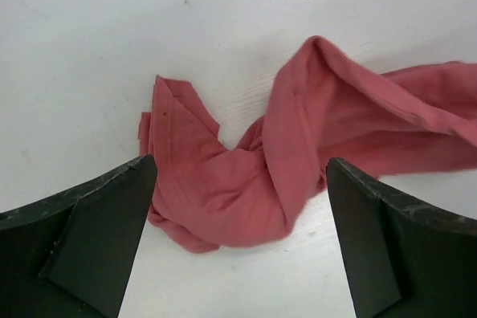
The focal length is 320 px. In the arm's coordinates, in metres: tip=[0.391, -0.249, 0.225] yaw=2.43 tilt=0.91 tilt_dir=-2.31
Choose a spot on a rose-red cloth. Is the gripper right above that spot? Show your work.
Rose-red cloth: at (429, 117)
Going straight down, the gripper lands at: (243, 148)
Offset right in the image ≈ 0.144 m
Offset up in the image ≈ 0.028 m
Image right, in the arm's axes = (cos(yaw), sin(yaw)) = (cos(2.43), sin(2.43)) = (-0.757, 0.653)
Image up, in the arm's axes = (-sin(yaw), cos(yaw)) = (-0.653, -0.757)
Move = offset right × image right + offset up × image up = 0.144 × (-0.757, 0.653) + 0.028 × (-0.653, -0.757) = (-0.127, 0.073) m
Goal = tip + move = (0.391, -0.249) + (-0.127, 0.073) = (0.264, -0.176) m
Length of the move = √((-0.127)² + 0.073²) = 0.146 m
Lined up (within 0.02 m)? 0.146 ≥ 0.02, so no
